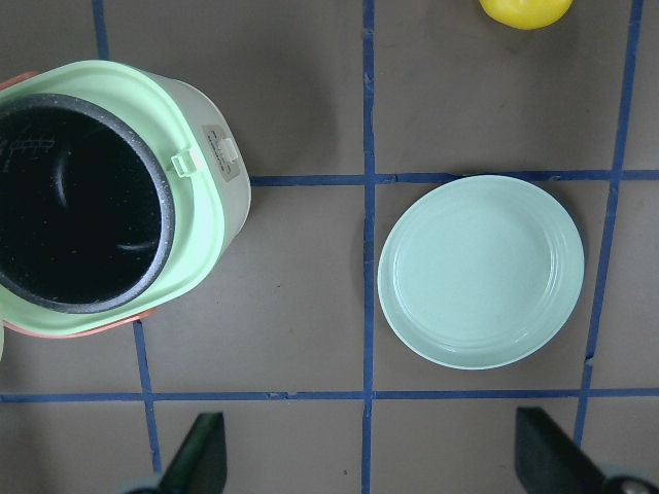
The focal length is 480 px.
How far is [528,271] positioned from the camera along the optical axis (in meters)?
0.469

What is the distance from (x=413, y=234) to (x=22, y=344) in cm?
43.6

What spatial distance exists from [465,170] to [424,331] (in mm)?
167

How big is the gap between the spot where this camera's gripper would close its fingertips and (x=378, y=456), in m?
0.427

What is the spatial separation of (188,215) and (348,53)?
0.721 ft

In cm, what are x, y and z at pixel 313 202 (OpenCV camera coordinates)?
(-2.2, -4.1, 46.5)

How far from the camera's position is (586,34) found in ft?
1.378

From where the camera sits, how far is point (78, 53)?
434 millimetres

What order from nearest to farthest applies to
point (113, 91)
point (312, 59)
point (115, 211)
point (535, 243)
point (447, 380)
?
point (113, 91), point (115, 211), point (312, 59), point (535, 243), point (447, 380)

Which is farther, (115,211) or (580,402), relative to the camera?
(580,402)

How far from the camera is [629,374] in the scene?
509 mm

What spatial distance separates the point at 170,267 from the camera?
1.061 feet

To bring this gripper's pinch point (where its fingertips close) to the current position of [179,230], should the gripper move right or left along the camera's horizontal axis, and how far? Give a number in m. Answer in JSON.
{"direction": "left", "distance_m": 0.114}

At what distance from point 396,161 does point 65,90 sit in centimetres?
27.7

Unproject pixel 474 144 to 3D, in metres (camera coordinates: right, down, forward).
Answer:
(0.130, -0.093, 0.447)

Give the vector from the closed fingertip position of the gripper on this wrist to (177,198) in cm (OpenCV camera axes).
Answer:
(-11.3, -9.0, 14.7)

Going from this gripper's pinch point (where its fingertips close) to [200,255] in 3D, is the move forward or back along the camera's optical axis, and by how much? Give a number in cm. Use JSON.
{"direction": "forward", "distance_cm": 16.3}

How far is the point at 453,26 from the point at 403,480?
0.486 m

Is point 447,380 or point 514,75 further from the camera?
point 447,380

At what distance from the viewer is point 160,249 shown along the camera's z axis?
0.305m

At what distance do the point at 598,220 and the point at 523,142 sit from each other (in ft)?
0.362

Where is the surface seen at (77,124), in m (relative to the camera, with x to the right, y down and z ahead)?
(-0.195, -0.091, 0.359)

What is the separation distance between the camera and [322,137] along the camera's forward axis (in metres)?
0.448

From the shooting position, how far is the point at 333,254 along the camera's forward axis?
18.89 inches

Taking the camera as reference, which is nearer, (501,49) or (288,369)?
(501,49)

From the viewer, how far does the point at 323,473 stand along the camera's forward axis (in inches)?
21.70

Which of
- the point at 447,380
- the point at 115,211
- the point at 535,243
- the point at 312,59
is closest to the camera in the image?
the point at 115,211
